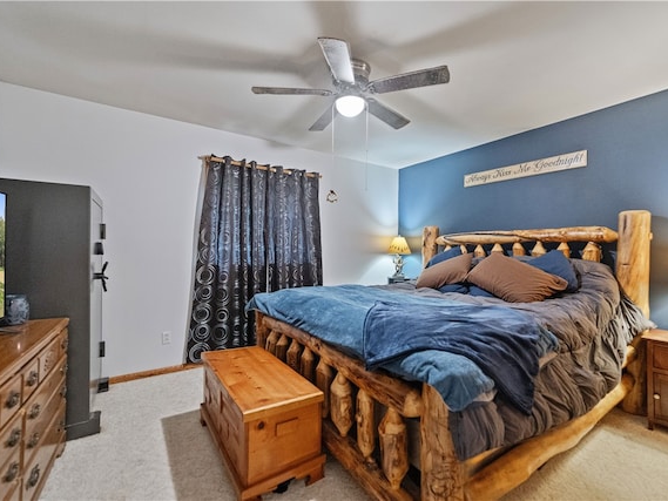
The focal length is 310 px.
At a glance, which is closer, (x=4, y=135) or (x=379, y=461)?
(x=379, y=461)

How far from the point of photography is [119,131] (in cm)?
285

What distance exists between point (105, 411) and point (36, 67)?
2447 mm

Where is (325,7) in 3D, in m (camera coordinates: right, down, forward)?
(-0.04, -1.26, 1.62)

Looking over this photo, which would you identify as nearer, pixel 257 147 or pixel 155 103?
pixel 155 103

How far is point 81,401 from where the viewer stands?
1955 mm

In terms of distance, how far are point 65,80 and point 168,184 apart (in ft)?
3.34

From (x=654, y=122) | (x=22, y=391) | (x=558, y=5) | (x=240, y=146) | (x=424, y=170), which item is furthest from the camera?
(x=424, y=170)

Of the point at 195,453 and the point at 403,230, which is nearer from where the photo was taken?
the point at 195,453

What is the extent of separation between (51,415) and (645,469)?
310 cm

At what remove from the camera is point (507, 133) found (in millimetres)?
3241

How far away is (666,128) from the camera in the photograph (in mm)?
2318

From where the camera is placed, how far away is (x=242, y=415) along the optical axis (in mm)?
1368

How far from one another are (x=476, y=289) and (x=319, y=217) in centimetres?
204

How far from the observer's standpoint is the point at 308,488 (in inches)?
60.4

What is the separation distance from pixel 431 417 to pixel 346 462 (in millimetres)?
673

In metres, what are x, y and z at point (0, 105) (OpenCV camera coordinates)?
(-2.51, -1.10, 2.44)

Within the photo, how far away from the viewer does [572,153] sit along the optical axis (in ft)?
9.34

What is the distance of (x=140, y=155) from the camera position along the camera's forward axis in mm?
2946

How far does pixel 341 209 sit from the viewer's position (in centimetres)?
421

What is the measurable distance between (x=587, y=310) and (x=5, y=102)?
431 cm

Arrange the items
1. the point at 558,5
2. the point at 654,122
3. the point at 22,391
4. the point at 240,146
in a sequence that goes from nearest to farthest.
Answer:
1. the point at 22,391
2. the point at 558,5
3. the point at 654,122
4. the point at 240,146

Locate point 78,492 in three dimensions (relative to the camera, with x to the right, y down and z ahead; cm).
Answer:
(-121, 115, 152)
